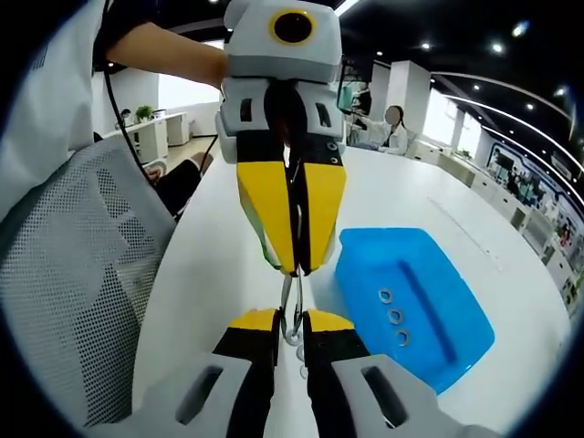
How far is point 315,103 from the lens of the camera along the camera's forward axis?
0.354 ft

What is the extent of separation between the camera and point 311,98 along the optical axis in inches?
4.31

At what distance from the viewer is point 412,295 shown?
0.180 m

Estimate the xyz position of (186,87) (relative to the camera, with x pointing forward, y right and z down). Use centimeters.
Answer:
(305.4, -243.0, -309.8)

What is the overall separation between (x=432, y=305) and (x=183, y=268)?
0.282 m

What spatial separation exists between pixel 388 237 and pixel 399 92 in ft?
14.717

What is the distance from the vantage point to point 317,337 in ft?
0.247

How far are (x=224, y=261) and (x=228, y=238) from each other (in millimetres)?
39

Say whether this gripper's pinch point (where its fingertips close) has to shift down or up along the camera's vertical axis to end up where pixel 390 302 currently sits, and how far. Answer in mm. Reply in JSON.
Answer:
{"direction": "down", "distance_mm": 20}

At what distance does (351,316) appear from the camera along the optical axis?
0.516ft

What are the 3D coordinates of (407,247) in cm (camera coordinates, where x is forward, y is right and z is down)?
(21.0, 14.2, 3.0)

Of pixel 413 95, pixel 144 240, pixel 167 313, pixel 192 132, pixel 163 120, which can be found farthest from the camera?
pixel 192 132

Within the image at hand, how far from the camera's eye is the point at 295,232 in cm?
8.4

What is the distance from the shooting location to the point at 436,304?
159 millimetres

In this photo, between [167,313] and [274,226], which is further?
[167,313]

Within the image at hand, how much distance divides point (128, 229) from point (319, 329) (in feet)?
0.801

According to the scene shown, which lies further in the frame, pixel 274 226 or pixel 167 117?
pixel 167 117

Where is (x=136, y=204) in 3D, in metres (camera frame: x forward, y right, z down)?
(0.189, -0.205, -0.024)

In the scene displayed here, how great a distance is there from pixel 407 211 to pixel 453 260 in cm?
14.9

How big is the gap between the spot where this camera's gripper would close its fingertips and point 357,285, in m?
0.056

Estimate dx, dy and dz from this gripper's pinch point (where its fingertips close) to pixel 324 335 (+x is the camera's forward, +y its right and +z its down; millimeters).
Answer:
(-49, 10, -11)

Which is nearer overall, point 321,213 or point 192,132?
point 321,213

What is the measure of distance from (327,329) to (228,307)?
111mm

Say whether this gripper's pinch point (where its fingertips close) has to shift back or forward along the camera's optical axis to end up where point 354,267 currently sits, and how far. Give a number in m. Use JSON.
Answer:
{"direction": "forward", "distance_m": 0.030}

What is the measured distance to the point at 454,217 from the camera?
366mm

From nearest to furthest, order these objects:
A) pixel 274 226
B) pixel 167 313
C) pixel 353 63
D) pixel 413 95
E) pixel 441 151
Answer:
pixel 274 226 < pixel 167 313 < pixel 353 63 < pixel 441 151 < pixel 413 95

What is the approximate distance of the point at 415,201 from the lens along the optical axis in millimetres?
402
